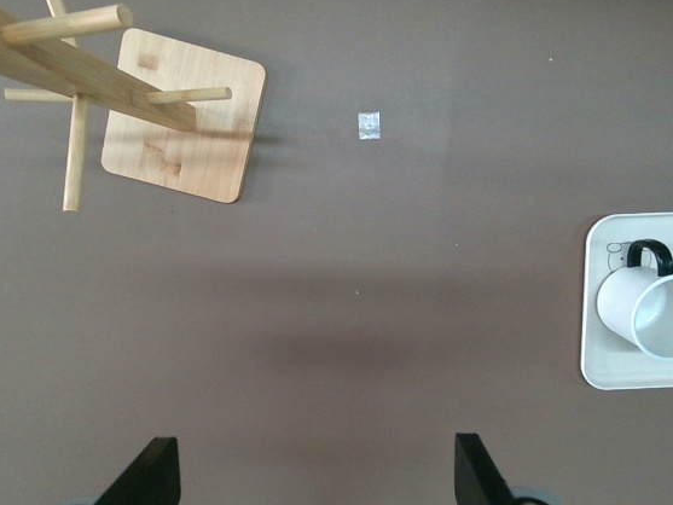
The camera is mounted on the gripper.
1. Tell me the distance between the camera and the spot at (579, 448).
58.8 cm.
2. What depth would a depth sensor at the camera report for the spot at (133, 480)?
12.1 cm.
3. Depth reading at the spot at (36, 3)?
53.3 cm.
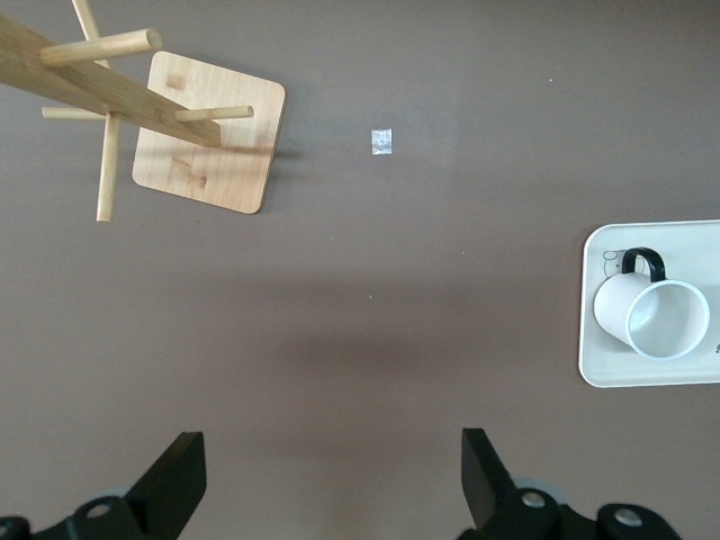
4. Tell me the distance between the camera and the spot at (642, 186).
54.6 cm.
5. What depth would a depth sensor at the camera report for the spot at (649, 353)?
52.5 cm.
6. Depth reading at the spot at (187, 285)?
56.6 cm.
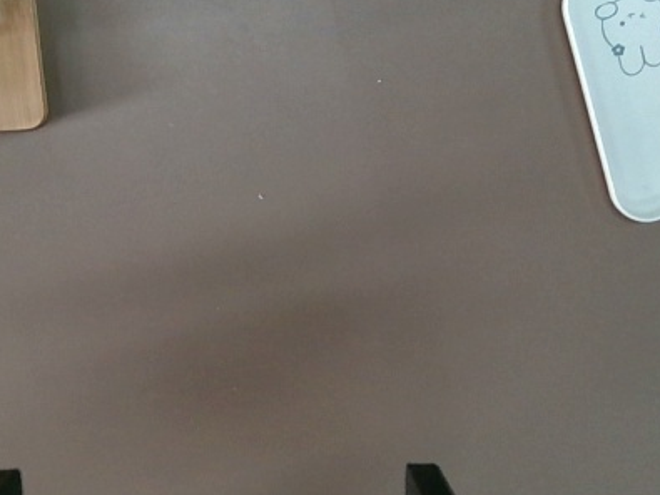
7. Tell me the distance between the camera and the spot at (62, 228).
50.4 cm.
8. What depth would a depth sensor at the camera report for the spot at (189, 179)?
51.2 cm.
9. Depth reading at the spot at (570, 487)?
62.6 cm.
